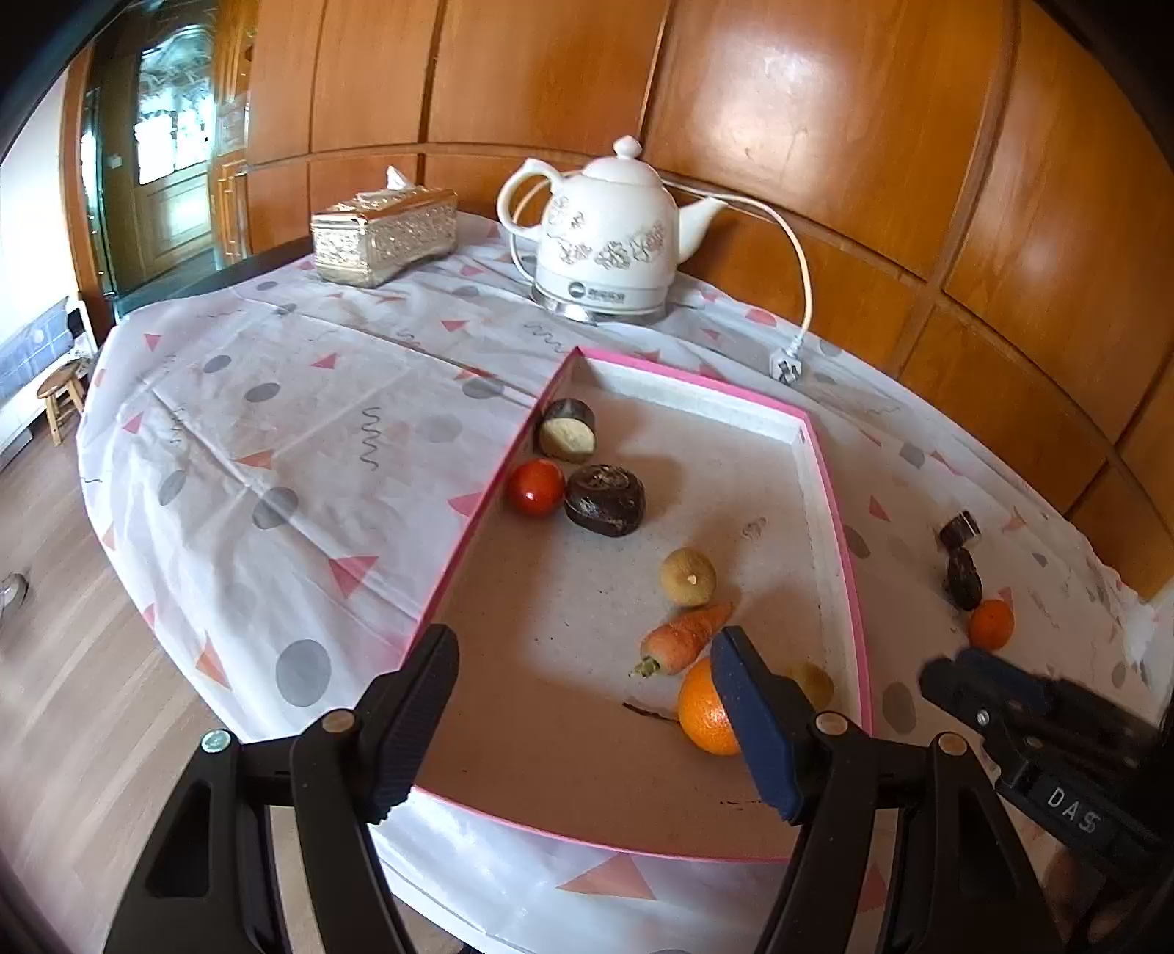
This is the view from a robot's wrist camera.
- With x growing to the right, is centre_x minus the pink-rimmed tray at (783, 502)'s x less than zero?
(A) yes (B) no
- (A) yes
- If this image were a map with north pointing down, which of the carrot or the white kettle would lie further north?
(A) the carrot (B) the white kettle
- (A) the carrot
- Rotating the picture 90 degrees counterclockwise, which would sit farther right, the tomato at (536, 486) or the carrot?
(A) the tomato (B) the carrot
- (B) the carrot
